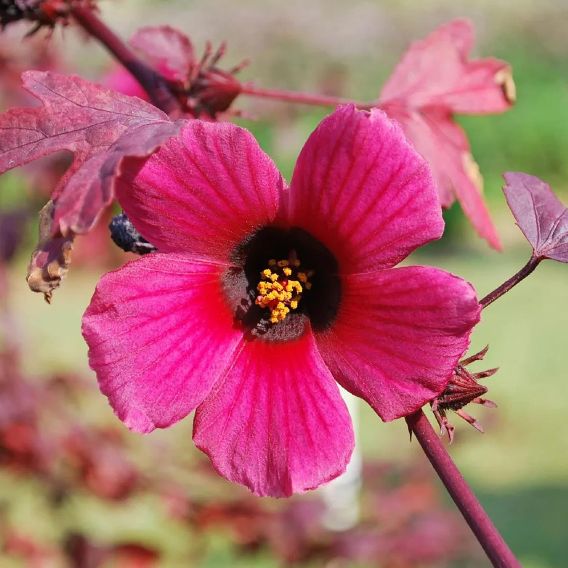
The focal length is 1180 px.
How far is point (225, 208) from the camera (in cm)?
25.1
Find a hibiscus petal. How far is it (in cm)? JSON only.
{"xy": [159, 338], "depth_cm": 24.7}
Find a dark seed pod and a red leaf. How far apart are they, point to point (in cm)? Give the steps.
Dark seed pod: at (128, 236), depth ≈ 26.1 cm
Red leaf: at (436, 104), depth ≈ 33.2 cm
Gap in the image plane ≈ 8.7 cm
Depth gap = 33.2 - 26.1 = 7.1 cm
Total distance = √(gap in the image plane² + depth gap²) = √(8.7² + 7.1²) = 11.2 cm
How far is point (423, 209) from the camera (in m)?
0.239
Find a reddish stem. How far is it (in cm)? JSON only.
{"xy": [301, 97], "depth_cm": 32.2}
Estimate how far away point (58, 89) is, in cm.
25.2
